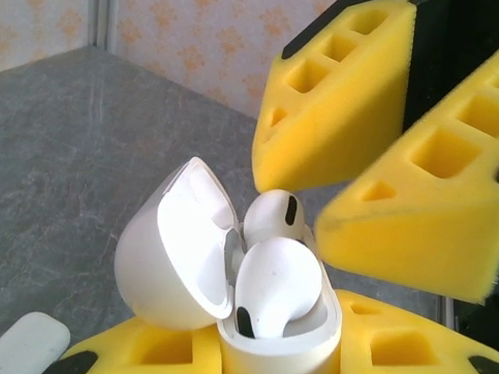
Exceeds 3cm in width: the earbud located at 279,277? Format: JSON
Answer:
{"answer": false}
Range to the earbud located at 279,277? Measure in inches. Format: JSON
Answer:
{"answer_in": 2.6}
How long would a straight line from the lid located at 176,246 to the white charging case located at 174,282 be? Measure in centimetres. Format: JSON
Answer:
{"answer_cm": 0.6}
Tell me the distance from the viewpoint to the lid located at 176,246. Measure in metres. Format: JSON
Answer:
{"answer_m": 0.061}
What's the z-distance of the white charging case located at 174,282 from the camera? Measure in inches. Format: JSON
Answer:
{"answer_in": 2.2}
